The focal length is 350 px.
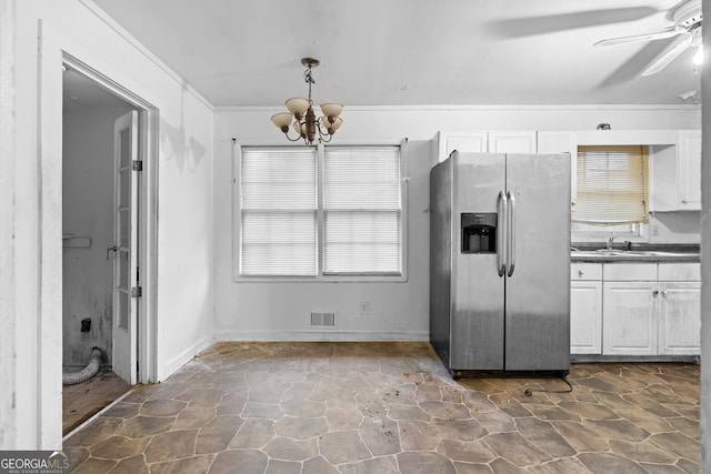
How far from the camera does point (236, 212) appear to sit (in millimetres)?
3932

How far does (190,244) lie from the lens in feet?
11.2

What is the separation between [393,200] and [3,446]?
141 inches

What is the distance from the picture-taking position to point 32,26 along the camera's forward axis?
1738 millimetres

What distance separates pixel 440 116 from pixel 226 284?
305 cm

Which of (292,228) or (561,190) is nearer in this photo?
(561,190)

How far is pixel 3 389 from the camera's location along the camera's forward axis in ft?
1.88

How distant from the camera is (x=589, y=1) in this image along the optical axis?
6.87 feet

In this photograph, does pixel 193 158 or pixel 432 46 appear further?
pixel 193 158

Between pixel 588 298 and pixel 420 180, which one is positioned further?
pixel 420 180

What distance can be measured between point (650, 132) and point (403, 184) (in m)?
2.53

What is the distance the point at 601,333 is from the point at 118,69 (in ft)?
14.6

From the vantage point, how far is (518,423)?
7.52 feet

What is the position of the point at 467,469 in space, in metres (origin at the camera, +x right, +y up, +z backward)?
(0.60, -1.24, -1.86)

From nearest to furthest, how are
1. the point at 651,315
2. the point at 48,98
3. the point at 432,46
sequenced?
the point at 48,98 < the point at 432,46 < the point at 651,315

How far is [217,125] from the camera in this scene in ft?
12.9

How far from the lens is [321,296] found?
154 inches

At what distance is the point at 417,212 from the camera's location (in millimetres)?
3900

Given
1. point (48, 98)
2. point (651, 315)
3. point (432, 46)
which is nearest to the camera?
point (48, 98)

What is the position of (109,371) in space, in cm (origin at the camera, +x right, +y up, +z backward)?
(-225, -123, -320)

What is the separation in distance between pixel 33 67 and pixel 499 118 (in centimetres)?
385

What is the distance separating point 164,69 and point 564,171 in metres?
3.42

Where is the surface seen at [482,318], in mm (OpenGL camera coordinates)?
(1063, -678, -2922)
